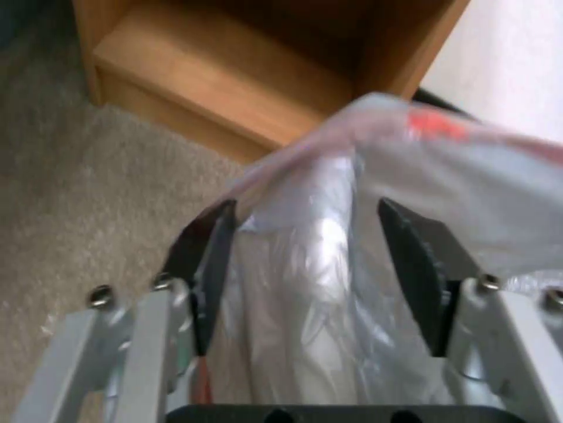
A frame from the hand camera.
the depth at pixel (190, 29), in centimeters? 43.6 centimeters or so.
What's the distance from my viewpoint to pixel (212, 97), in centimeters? Looks like 39.1 centimeters.
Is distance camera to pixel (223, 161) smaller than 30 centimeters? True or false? false
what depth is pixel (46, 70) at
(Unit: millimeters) Its depth is about 401 millimeters.
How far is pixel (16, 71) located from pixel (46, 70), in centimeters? Roughly 3.3 centimeters.
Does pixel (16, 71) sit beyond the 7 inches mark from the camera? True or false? true
